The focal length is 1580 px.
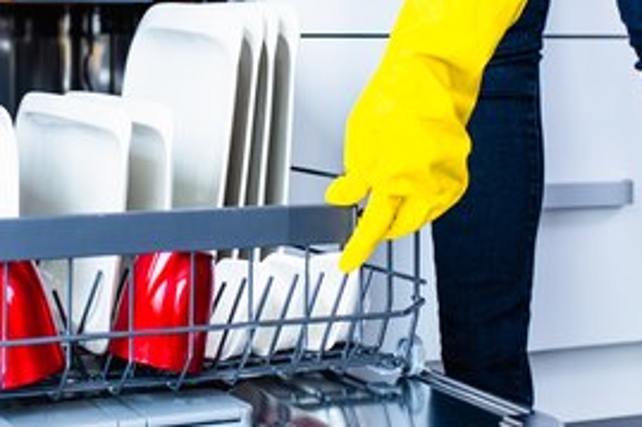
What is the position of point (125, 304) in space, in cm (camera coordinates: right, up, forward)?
(-13, -6, 104)

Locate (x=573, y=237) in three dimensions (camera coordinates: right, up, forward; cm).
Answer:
(26, -2, 168)

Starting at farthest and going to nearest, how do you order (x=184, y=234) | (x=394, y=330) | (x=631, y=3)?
(x=394, y=330) > (x=631, y=3) > (x=184, y=234)

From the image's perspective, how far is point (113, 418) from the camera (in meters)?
0.92

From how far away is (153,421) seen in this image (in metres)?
0.92

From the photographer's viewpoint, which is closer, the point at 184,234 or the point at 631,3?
the point at 184,234

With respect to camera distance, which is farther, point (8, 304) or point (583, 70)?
point (583, 70)

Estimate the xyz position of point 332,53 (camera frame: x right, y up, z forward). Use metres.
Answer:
(0.01, 0.15, 1.53)

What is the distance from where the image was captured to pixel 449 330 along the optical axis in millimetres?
1345

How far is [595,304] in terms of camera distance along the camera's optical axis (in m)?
1.70

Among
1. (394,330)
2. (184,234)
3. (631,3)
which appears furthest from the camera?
(394,330)

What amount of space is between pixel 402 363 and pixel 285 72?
0.28 meters

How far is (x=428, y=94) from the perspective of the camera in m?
0.97

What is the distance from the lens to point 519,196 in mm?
1345

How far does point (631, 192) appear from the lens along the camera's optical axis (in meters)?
1.70

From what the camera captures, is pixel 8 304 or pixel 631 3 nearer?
pixel 8 304

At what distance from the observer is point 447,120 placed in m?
0.97

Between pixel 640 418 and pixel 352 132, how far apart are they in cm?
93

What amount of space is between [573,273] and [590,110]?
172 mm

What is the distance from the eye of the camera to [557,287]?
1678 mm

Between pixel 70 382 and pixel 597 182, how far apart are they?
2.80 feet

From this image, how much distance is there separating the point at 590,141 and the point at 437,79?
74 centimetres

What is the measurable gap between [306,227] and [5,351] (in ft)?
0.66
